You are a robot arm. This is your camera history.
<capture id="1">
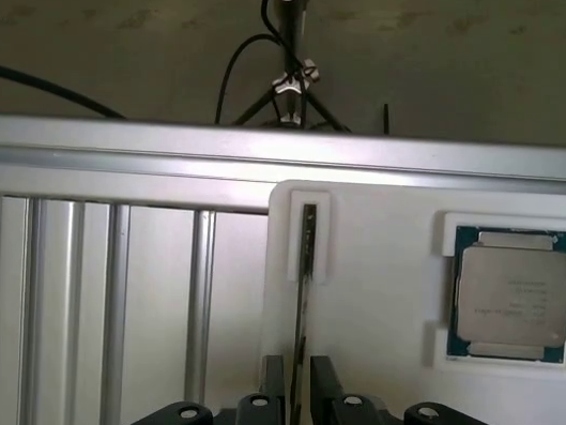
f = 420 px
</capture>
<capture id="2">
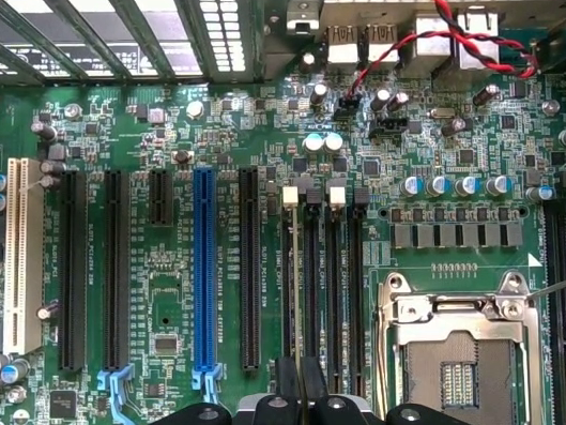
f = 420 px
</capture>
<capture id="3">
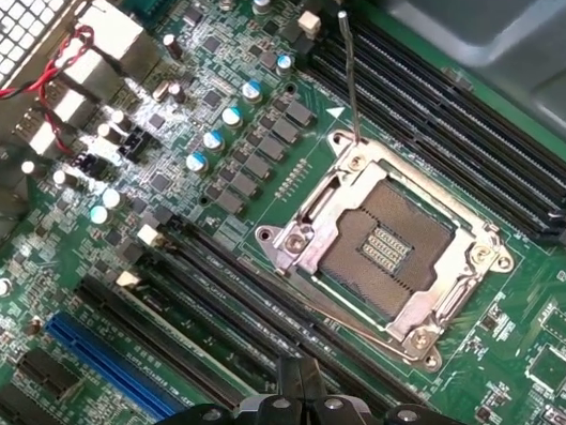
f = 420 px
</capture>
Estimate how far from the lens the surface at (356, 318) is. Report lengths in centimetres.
19.3 centimeters
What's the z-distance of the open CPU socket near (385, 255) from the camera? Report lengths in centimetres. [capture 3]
19.6 centimeters
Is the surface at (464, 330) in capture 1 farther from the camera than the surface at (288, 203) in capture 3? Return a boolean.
false
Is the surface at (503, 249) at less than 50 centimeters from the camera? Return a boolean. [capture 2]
true
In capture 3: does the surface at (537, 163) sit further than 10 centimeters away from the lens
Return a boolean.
true
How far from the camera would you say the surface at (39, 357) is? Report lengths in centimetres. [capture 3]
18.3 centimeters
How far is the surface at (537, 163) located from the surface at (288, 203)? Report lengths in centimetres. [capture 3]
11.7 centimeters
